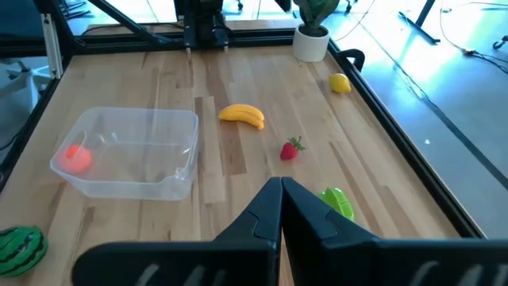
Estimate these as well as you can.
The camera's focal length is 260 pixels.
Suppose a robot must pull the striped green watermelon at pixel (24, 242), not push it, so it lines up with the image centre. Which side of the striped green watermelon should the gripper hold, left or right?
Options: right | left
=> right
If a detector's box for the strawberry at pixel (291, 147) landed squarely on the striped green watermelon, is the box displaced to the left or right of where it belongs?
Options: right | left
=> left
To make the striped green watermelon as far from the camera as the strawberry at pixel (291, 147), which way would the striped green watermelon need to move, toward the camera or away from the camera?
Options: away from the camera | toward the camera
=> away from the camera
